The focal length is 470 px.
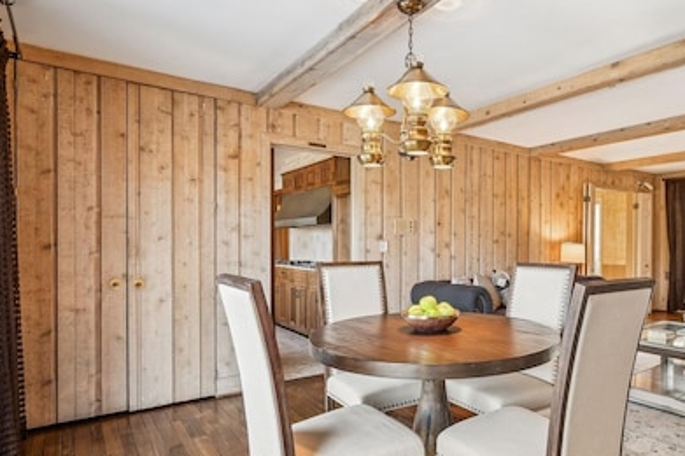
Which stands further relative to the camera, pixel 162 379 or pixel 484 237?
pixel 484 237

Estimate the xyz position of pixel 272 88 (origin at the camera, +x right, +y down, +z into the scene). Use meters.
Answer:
(-0.49, -1.05, 3.82)

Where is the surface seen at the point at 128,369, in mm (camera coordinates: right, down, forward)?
(-1500, 1039, 3709)

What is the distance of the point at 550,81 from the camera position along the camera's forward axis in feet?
11.8

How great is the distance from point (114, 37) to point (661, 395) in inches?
173

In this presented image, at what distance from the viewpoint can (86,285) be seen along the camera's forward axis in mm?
3628

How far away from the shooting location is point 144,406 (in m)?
3.73

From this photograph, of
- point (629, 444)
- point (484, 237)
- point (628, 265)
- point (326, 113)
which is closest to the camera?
point (629, 444)

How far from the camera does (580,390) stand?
132cm

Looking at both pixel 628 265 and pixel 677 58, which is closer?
pixel 677 58

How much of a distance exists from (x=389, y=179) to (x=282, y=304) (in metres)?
3.14

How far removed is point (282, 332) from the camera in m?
6.82

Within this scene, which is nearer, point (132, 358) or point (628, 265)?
point (132, 358)

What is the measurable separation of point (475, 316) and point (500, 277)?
2794 millimetres

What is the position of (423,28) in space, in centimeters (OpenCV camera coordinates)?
(50, -118, 284)

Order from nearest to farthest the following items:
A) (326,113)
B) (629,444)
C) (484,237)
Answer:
1. (629,444)
2. (326,113)
3. (484,237)

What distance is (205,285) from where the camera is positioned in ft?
13.1

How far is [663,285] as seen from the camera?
24.1ft

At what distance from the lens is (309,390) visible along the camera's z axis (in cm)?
395

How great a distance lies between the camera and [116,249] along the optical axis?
3726 millimetres

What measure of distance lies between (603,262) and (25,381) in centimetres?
676

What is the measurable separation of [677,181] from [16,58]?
867cm

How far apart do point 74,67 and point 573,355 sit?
3667 millimetres
